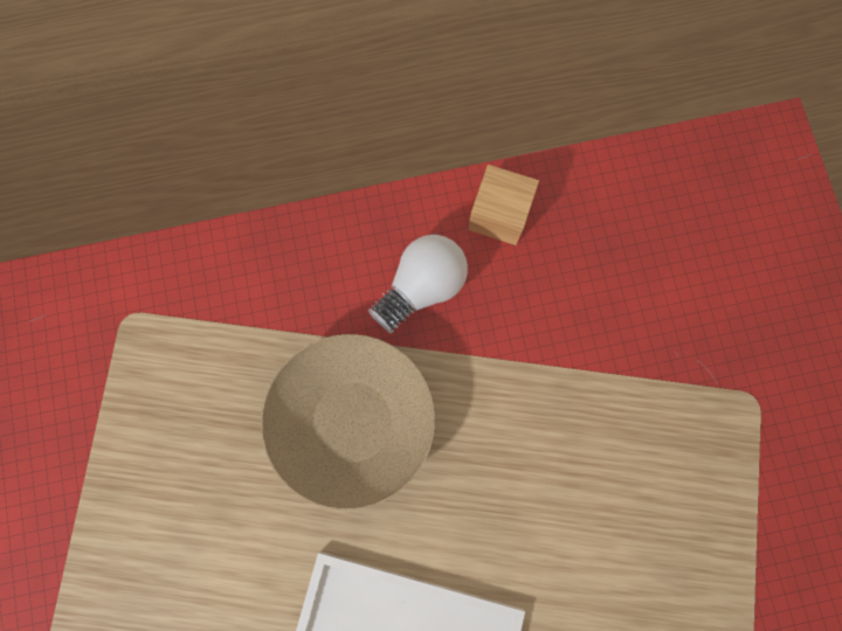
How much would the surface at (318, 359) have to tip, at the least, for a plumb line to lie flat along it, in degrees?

44

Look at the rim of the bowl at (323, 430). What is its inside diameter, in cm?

12.0

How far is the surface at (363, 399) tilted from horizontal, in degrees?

0

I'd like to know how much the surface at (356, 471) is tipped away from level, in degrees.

34

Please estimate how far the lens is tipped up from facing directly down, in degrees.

12

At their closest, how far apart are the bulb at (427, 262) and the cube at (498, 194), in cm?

2.3

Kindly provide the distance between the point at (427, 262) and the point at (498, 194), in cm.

7.8

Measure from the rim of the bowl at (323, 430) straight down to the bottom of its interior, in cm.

3.1

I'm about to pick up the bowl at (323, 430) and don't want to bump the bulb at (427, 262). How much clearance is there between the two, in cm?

1.1

